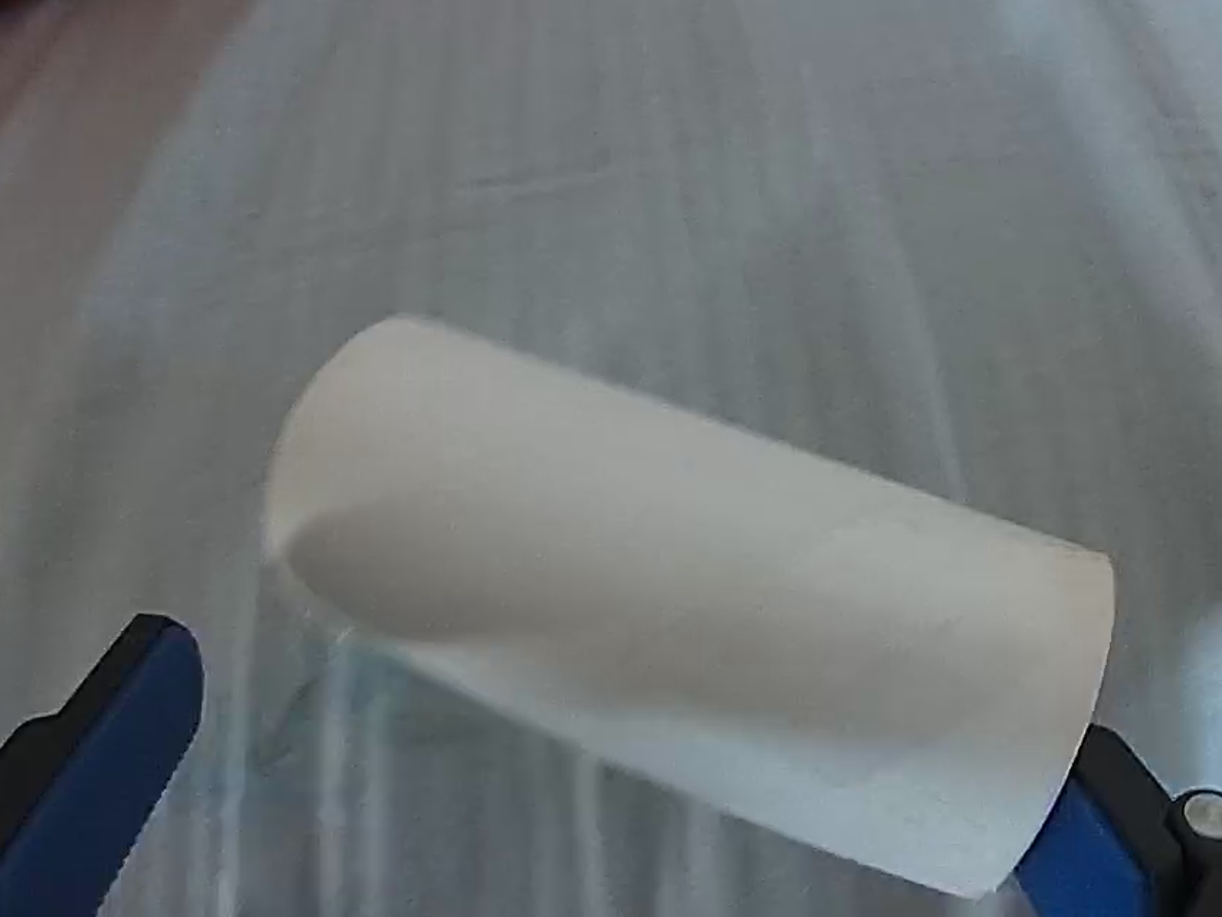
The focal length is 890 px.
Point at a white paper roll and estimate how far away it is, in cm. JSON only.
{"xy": [688, 608], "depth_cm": 9.1}
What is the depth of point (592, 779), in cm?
11.7
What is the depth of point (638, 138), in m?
0.174
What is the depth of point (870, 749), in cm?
8.1
